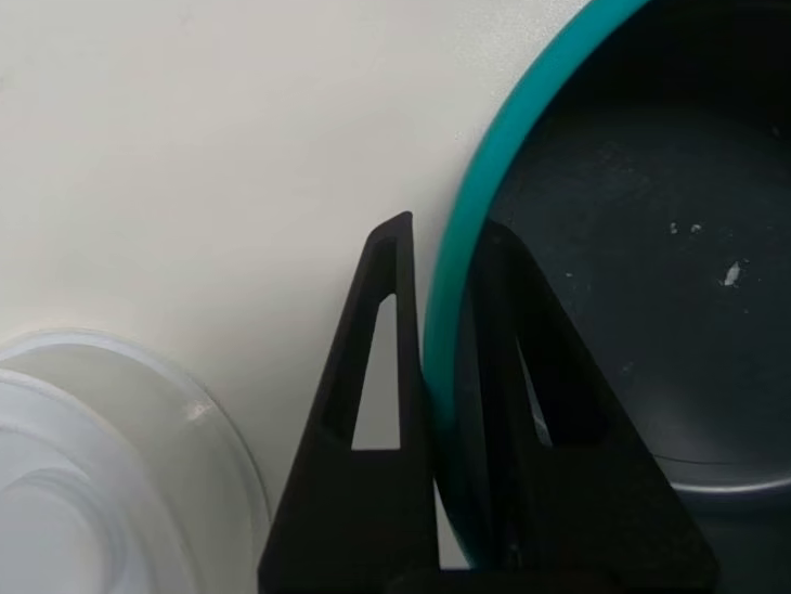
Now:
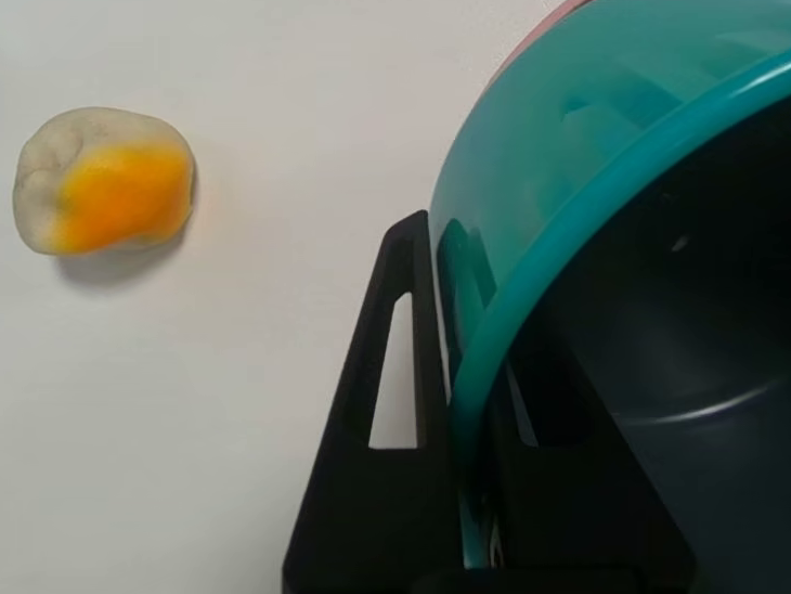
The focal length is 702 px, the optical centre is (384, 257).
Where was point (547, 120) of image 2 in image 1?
moved
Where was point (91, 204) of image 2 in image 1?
out of view
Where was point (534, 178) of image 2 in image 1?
moved
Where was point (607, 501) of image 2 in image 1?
on the gripper
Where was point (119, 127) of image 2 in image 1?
out of view
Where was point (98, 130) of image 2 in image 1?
out of view
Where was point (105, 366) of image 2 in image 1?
out of view
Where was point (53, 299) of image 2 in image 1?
out of view
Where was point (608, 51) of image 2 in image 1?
moved
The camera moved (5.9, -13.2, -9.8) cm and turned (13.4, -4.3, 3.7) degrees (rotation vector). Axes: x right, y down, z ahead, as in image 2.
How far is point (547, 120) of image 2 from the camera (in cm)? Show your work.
Match in image 1: it moved, so can't triangulate
Depth ≈ 7.1 cm
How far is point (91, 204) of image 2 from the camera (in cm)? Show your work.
Match in image 1: out of view, so can't triangulate
Depth ≈ 23.1 cm
